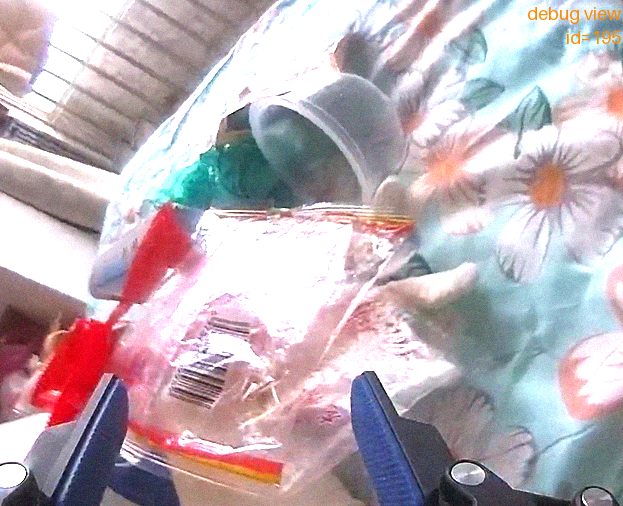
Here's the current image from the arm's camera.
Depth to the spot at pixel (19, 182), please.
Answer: Roughly 1.3 m
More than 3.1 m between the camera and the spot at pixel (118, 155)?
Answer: No
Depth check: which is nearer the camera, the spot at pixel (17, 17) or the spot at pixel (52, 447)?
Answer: The spot at pixel (52, 447)
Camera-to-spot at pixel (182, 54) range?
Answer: Roughly 2.2 m
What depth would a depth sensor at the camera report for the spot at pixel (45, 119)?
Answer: Roughly 2.3 m
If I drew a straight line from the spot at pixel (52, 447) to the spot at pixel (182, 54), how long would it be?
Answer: Roughly 2.5 m
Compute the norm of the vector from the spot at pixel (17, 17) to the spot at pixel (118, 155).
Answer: Roughly 1.0 m
